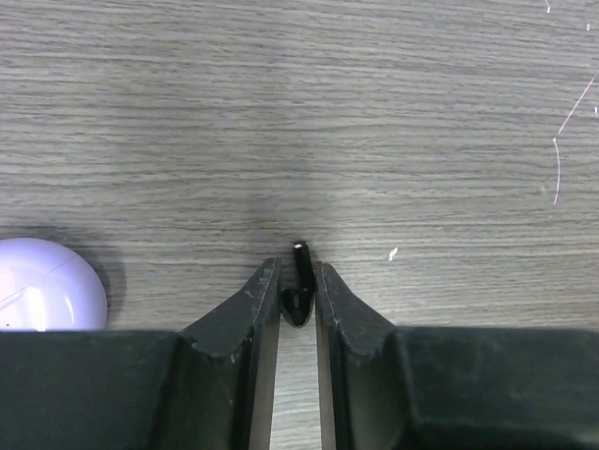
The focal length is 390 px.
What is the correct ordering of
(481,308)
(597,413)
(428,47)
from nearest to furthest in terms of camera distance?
(597,413) < (428,47) < (481,308)

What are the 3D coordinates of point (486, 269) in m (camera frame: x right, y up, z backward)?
(0.081, -0.019, -0.165)

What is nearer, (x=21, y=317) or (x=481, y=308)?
(x=21, y=317)

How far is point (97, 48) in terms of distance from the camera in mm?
127

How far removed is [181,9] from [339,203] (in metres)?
0.088

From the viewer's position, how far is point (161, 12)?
0.128 m

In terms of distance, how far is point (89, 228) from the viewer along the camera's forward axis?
0.444ft

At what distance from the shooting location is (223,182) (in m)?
0.141

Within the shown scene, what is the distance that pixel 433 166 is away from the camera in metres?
0.154

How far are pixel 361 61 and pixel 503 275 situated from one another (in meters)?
0.109

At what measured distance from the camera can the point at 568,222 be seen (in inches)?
6.64

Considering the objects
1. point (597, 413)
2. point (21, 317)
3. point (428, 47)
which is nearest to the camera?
point (597, 413)

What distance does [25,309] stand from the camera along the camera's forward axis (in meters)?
0.116

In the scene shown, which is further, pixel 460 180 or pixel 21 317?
pixel 460 180

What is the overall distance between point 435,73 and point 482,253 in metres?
0.077

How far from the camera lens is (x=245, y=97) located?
137 mm

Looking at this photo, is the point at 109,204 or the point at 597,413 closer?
the point at 597,413

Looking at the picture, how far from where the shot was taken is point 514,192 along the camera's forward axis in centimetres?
16.2

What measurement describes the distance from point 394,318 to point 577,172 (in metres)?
0.103

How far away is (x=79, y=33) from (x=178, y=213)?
0.219 ft

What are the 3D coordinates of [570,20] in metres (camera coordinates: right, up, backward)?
(0.110, 0.083, -0.154)

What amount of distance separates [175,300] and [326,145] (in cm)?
8.1

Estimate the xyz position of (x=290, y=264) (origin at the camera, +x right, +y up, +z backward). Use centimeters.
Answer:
(-0.4, -1.5, -15.0)
